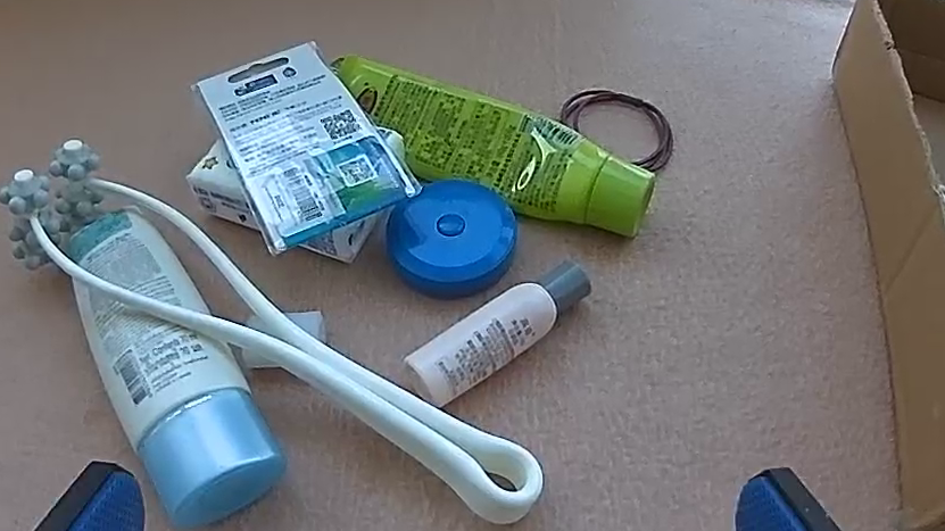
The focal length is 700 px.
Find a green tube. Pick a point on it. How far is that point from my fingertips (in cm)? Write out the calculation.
Where the fingertips would meet: pixel (443, 460), depth ≈ 12.9 cm
Green tube: pixel (544, 168), depth ≈ 27.2 cm
Ahead = object depth − fingertip depth = 27.2 − 12.9 = 14.3 cm
Right of the fingertips ≈ 4.1 cm
Down from the fingertips ≈ -7.5 cm
Distance = √(ahead² + right² + down²) = √(14.3² + 4.1² + (-7.5)²) = 16.7 cm
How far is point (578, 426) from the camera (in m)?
0.229
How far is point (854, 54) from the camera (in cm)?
28.7
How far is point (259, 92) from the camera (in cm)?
28.6
